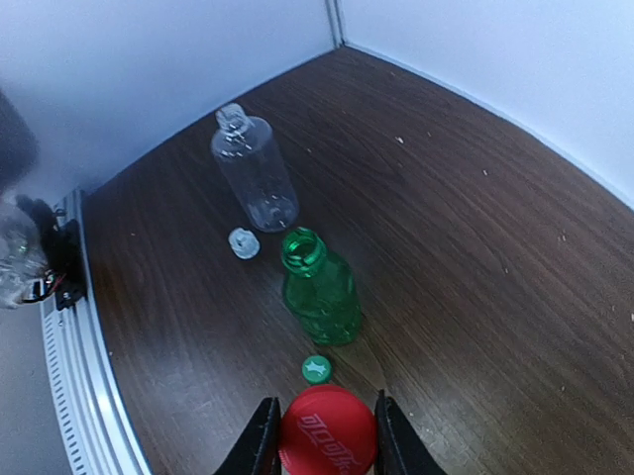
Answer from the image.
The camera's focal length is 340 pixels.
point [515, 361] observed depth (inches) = 11.3
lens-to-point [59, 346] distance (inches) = 15.3
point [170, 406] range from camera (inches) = 12.7
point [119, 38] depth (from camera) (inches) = 18.7
